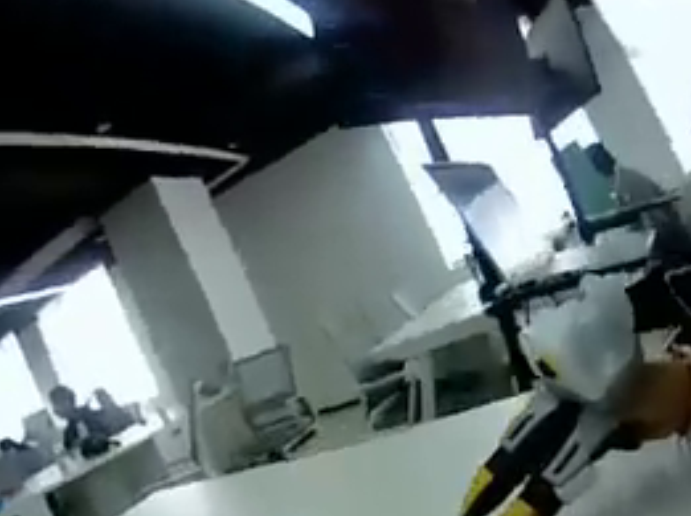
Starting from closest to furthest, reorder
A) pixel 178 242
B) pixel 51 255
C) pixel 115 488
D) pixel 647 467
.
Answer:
pixel 647 467 < pixel 115 488 < pixel 178 242 < pixel 51 255

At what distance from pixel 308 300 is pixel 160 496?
4.397 meters

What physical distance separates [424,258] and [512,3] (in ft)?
12.979

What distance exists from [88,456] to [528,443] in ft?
10.505

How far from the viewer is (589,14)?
4544 millimetres

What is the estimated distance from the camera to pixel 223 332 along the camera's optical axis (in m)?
4.459

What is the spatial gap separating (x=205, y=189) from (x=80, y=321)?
1964 millimetres

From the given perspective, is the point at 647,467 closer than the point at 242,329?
Yes

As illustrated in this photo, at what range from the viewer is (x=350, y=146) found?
17.666 feet

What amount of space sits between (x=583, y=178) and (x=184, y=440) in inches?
100.26

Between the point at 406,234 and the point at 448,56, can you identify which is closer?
the point at 448,56

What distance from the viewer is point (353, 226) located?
534.7 centimetres

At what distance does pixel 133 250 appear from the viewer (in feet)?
15.596

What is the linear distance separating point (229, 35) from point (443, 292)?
111.79 inches

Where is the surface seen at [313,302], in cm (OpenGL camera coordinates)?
(-31.1, -43.9, -544.9)

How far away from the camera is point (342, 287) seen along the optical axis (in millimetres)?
5356

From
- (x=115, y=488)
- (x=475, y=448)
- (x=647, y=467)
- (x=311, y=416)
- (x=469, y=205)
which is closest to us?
(x=647, y=467)

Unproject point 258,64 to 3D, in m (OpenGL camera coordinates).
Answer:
(-0.604, 1.538, -4.191)

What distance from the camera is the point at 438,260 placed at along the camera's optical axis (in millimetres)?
5064

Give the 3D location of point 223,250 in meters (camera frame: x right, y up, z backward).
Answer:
(-1.103, 0.083, -5.043)

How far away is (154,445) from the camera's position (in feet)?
9.383

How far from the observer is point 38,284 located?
519.8cm
